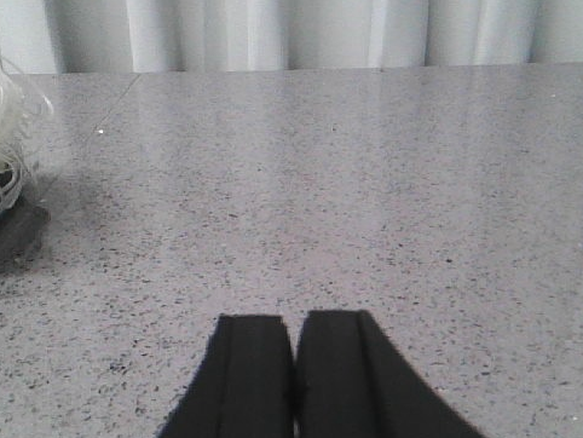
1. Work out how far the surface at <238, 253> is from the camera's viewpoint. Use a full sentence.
The distance from the camera to the surface at <238, 253> is 31.9 centimeters.
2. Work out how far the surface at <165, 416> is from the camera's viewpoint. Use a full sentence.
The distance from the camera to the surface at <165, 416> is 21.9 centimeters.
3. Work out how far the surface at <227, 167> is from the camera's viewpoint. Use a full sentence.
The distance from the camera to the surface at <227, 167> is 42.5 centimeters.
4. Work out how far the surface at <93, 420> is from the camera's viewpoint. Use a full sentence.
The distance from the camera to the surface at <93, 420> is 21.9 centimeters.
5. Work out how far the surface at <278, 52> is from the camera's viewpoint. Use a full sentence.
The distance from the camera to the surface at <278, 52> is 67.3 centimeters.
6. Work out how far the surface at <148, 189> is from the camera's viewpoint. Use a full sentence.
The distance from the camera to the surface at <148, 189> is 39.3 centimeters.
